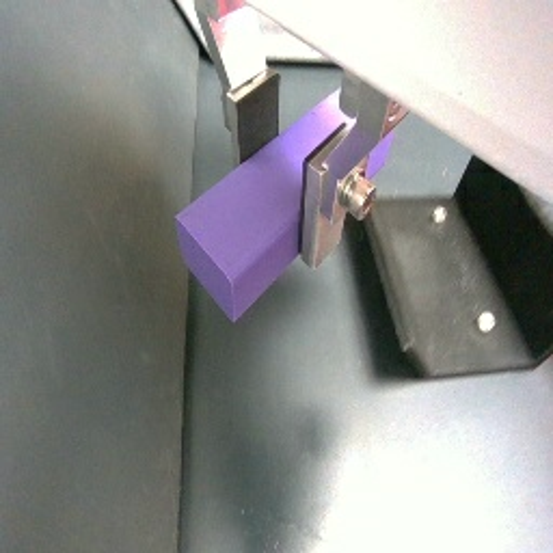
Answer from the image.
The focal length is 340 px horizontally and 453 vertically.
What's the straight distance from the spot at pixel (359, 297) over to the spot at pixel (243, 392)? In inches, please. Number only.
4
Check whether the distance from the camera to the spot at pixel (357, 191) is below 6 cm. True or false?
false
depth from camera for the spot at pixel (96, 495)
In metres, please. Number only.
0.13
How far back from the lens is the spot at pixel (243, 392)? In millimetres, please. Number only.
199
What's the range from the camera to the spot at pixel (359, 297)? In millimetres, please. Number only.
237
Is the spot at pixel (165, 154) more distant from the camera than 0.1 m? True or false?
true
